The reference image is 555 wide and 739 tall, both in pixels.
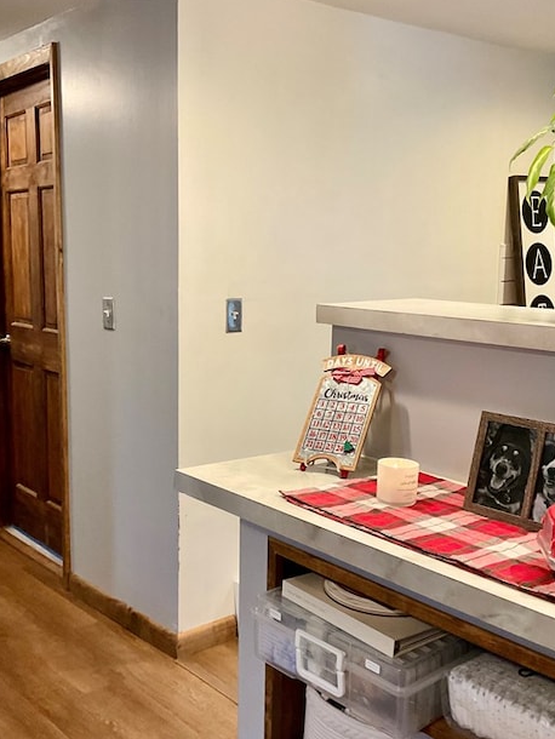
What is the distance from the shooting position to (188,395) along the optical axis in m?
2.78

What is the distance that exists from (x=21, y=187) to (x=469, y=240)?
1990 millimetres

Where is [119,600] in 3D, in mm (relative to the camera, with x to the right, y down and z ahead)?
(-597, 872, 3164)

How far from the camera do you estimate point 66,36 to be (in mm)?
3145

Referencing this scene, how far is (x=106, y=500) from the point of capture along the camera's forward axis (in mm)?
3197

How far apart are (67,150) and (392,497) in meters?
2.19

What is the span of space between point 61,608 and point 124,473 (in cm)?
67

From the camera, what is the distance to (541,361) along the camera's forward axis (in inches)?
59.2

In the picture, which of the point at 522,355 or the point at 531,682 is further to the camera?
the point at 522,355

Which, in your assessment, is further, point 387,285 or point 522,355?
point 387,285

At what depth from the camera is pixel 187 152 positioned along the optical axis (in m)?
2.68

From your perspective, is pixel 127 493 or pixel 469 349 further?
pixel 127 493

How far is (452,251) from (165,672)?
2.10 m

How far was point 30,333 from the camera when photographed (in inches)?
147

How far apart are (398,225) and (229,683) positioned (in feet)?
6.09

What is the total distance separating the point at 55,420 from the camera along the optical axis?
12.0 ft

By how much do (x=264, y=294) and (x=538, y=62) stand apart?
195 cm

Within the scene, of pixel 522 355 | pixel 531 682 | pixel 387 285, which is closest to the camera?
pixel 531 682

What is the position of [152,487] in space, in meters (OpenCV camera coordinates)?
(-0.44, 0.41, 2.94)

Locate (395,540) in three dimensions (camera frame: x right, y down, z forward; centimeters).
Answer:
(19, 28, 137)

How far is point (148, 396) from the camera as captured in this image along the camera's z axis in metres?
2.89

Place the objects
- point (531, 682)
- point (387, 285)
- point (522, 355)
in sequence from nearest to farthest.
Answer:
point (531, 682) → point (522, 355) → point (387, 285)

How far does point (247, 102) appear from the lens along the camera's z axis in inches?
111
